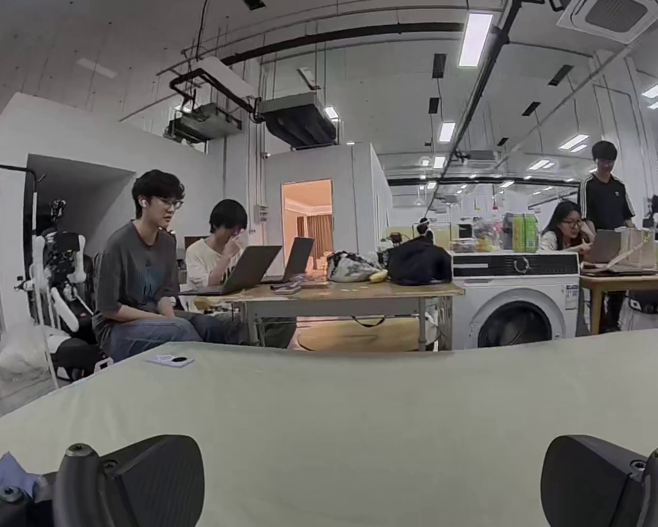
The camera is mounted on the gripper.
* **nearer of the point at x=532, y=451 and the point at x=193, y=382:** The point at x=532, y=451
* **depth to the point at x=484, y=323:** 1110 millimetres
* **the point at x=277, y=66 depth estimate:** 5738 millimetres
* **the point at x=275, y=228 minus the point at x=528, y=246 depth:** 5378 millimetres
